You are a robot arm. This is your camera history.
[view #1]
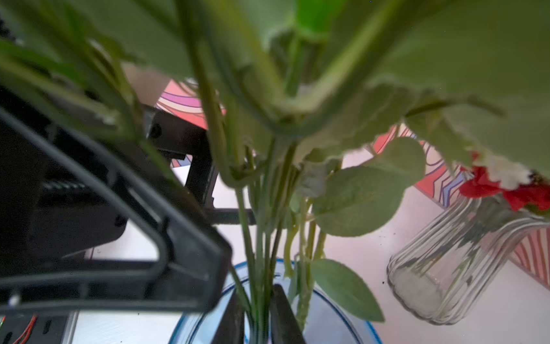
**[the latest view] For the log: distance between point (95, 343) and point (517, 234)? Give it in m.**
0.496 metres

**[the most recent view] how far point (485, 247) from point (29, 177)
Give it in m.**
0.375 metres

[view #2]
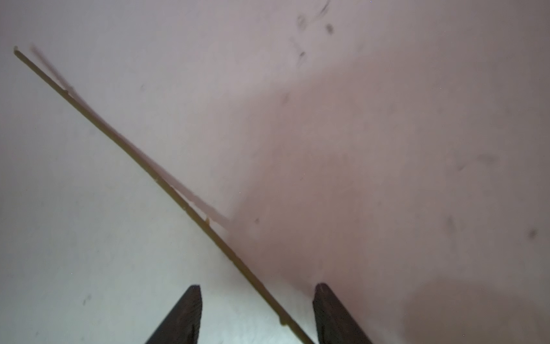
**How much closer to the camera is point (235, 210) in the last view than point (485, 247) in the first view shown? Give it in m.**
0.141 metres

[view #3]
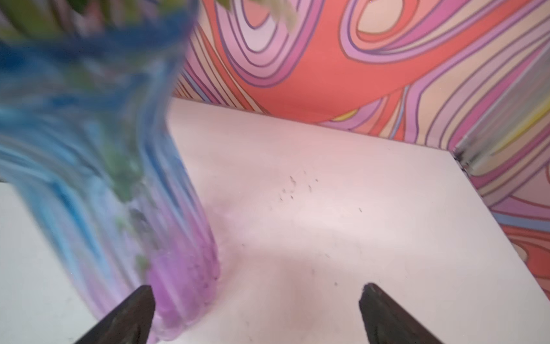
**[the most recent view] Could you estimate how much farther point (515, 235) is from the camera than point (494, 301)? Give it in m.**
0.114 metres

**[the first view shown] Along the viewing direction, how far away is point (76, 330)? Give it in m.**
0.264 metres

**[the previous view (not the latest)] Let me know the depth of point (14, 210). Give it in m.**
0.163 metres

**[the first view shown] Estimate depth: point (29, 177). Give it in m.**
0.056 metres

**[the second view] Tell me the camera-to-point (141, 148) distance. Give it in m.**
0.136 metres

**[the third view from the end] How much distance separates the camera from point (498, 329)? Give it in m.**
0.337 metres

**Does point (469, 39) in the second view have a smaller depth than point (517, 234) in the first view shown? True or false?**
true

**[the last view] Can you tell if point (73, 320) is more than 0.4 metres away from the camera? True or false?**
false

